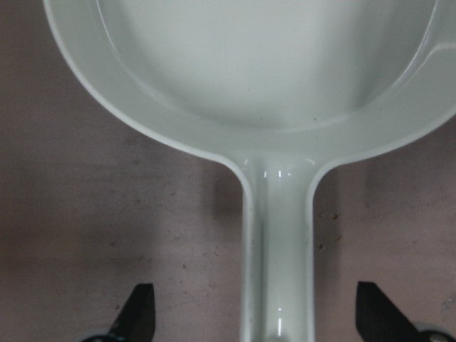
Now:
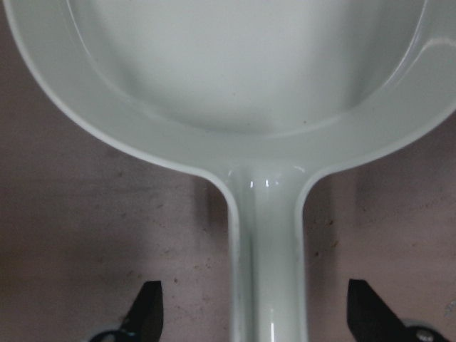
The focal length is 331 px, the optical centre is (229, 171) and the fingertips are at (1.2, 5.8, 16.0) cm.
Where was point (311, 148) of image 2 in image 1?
[321, 142]
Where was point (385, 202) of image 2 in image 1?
[388, 199]
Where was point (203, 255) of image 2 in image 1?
[211, 243]
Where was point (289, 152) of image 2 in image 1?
[300, 146]
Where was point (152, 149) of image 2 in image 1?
[173, 135]
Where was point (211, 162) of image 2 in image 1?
[227, 150]
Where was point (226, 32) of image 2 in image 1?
[243, 31]
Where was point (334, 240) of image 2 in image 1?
[338, 234]
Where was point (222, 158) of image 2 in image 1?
[238, 148]
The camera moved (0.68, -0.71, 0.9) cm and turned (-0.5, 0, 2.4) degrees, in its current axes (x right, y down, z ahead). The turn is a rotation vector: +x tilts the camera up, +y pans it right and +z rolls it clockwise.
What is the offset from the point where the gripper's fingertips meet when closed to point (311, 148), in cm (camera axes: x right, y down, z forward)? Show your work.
Match in image 1: (321, 142)
Lens distortion: small
Without the rotation = (321, 142) rotated by (0.5, 0, -2.4) degrees = (320, 135)
Disparity in y = 135 − 148 = -13 px
Pixels from centre = 135 − 171 = -36 px
Depth = (focal length × move down − pixels from centre × move ahead) ÷ disparity = (331 × (-0.71) − (-36) × 0.9) ÷ (-13) = (-235.01 − (-32.4)) ÷ (-13) = -202.61 ÷ (-13) = 15.6 cm
Right of the camera = (x − centre x) × depth ÷ focal length = (311 − 229) × 15.6 ÷ 331 = 3.9 cm
Down from the camera = (y − centre y) × depth ÷ focal length = (148 − 171) × 15.6 ÷ 331 = -1.1 cm
Offset = (right, down, depth) − fingertips = (3.9, -1.1, 15.6) − (1.2, 5.8, 16.0) = (2.7, -6.9, -0.4) cm
If I closed now, would that point be between the fingertips? no
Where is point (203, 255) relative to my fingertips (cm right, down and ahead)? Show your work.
Match in image 1: (211, 243)
Lens distortion: small
Without the rotation = (211, 243) rotated by (0.5, 0, -2.4) degrees = (214, 241)
Disparity in y = 241 − 255 = -14 px
Pixels from centre = 241 − 171 = 70 px
Depth = (focal length × move down − pixels from centre × move ahead) ÷ disparity = (331 × (-0.71) − 70 × 0.9) ÷ (-14) = (-235.01 − 63) ÷ (-14) = -298.01 ÷ (-14) = 21.3 cm
Right of the camera = (x − centre x) × depth ÷ focal length = (203 − 229) × 21.3 ÷ 331 = -1.7 cm
Down from the camera = (y − centre y) × depth ÷ focal length = (255 − 171) × 21.3 ÷ 331 = 5.4 cm
Offset = (right, down, depth) − fingertips = (-1.7, 5.4, 21.3) − (1.2, 5.8, 16.0) = (-2.9, -0.4, 5.3) cm
If I closed now, would that point be between the fingertips? no
